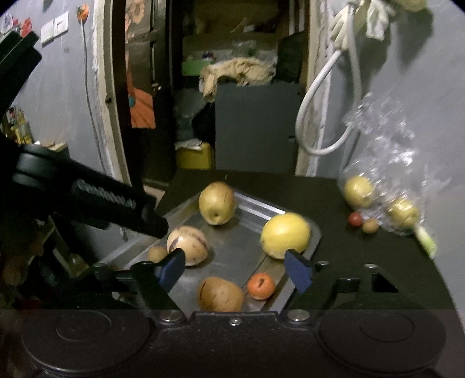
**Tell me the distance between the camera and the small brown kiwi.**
24.2 cm.

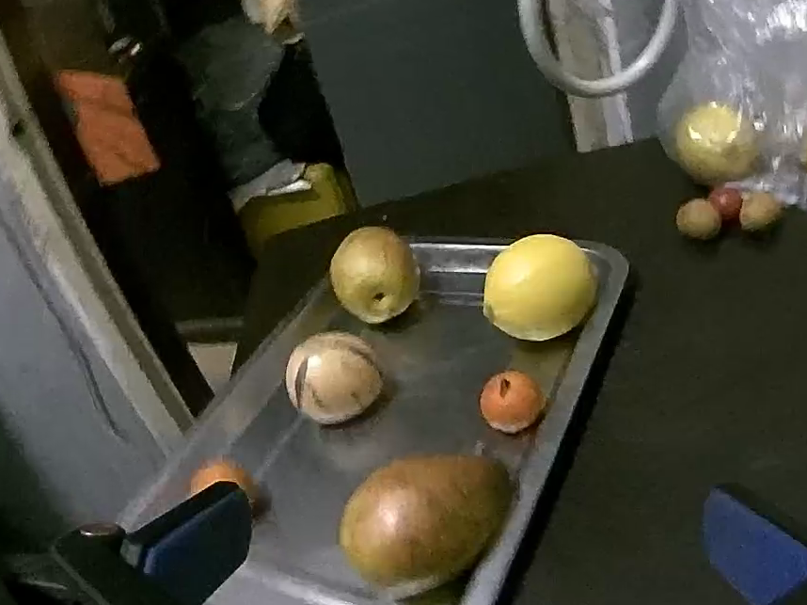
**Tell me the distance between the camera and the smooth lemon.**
36.1 cm.

